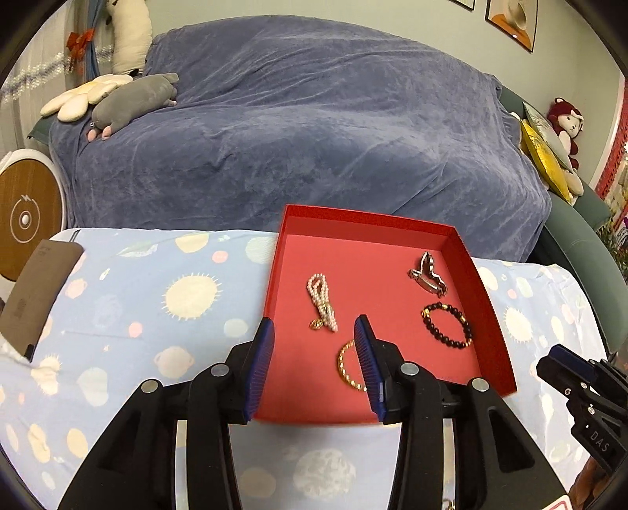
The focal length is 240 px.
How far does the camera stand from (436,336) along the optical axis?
241 millimetres

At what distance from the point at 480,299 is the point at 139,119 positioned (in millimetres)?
1146

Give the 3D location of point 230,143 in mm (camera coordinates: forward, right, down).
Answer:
(612, -244, -348)

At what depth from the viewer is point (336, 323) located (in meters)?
0.238

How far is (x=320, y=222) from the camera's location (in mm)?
311

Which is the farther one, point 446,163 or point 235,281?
point 446,163

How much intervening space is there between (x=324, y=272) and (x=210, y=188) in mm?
567

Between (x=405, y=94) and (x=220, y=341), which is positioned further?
(x=405, y=94)

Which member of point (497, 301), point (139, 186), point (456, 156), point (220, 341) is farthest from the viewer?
point (456, 156)

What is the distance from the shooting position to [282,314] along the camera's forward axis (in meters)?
0.245

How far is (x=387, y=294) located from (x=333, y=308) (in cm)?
6.9

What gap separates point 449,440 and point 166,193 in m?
0.894

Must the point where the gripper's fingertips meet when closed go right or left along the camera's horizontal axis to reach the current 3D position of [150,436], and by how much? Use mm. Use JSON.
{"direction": "left", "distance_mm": 46}

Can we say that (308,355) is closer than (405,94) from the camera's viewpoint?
Yes

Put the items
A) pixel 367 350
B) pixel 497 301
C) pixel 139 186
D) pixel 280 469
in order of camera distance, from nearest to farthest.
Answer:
pixel 367 350
pixel 280 469
pixel 497 301
pixel 139 186

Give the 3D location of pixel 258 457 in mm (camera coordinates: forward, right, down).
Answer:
(148, -46, 158)

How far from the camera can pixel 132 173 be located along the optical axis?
0.603 meters

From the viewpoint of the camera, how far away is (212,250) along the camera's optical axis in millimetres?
292

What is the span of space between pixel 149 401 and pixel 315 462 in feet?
0.530

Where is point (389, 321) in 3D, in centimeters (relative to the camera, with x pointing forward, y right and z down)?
(25.3, 8.1, 6.3)

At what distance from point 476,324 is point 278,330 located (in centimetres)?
22.7

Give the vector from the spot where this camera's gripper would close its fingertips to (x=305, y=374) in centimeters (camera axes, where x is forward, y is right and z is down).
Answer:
(7.5, -0.9, 6.6)

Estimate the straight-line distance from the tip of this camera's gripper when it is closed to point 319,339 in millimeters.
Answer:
108

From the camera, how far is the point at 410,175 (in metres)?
0.672

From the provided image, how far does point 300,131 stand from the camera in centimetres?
63.2

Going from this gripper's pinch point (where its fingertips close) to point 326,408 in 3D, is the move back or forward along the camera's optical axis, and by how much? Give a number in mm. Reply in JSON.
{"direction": "forward", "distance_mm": 54}

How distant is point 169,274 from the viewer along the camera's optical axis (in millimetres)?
256
